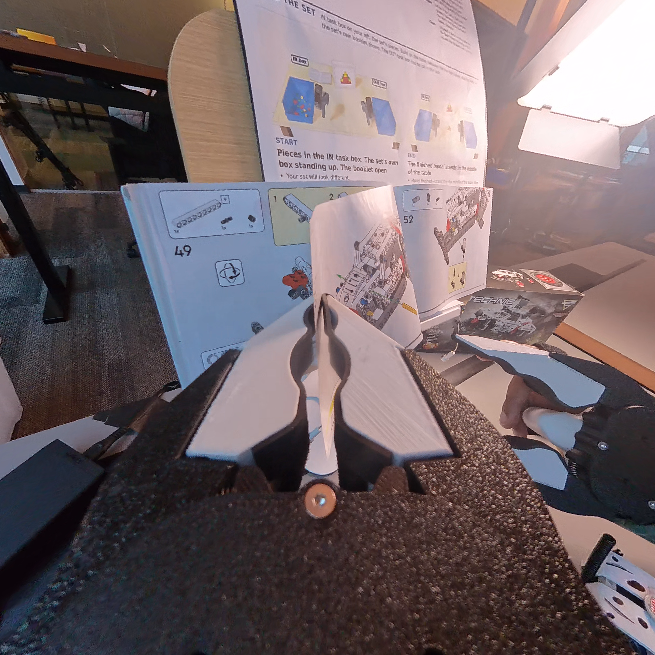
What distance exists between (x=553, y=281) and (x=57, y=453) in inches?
28.81

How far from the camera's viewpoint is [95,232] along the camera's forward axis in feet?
6.867

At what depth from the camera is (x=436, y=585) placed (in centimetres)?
4.2

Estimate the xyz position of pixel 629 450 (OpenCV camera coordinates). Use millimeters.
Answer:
(199, 81, 182)

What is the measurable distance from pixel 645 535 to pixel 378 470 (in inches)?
12.21

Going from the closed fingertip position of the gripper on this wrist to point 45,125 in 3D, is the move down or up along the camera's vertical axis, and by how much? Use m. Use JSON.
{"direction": "up", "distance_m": 2.500}

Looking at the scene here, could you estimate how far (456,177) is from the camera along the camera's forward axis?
294mm

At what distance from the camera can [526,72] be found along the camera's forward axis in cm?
35.5

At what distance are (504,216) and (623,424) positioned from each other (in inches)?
18.35

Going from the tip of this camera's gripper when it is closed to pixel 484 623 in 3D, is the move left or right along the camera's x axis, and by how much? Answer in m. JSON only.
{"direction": "right", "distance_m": 0.022}

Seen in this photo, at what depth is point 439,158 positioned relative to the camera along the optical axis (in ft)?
0.899

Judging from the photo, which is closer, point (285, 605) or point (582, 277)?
point (285, 605)

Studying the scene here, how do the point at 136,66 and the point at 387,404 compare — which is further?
the point at 136,66

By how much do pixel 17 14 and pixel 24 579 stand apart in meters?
3.439

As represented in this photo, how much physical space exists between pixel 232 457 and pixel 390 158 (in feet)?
0.848

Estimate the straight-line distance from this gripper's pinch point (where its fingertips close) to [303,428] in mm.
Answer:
90

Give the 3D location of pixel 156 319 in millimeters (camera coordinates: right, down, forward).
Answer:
(-907, -43, 1459)

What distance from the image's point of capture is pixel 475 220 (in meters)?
0.329

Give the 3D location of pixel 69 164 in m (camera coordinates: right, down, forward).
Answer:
(-2.821, -1.783, 3.008)

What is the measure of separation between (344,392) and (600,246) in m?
1.736

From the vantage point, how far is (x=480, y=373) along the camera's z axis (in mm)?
492

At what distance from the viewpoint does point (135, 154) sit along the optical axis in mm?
1665

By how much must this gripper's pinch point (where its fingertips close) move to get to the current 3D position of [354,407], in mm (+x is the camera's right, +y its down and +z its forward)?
(8, 36, -77)

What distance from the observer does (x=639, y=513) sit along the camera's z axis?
17.7 centimetres

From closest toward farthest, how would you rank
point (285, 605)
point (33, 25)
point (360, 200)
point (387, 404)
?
1. point (285, 605)
2. point (387, 404)
3. point (360, 200)
4. point (33, 25)

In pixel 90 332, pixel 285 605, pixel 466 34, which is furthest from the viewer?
pixel 90 332

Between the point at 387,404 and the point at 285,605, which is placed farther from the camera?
the point at 387,404
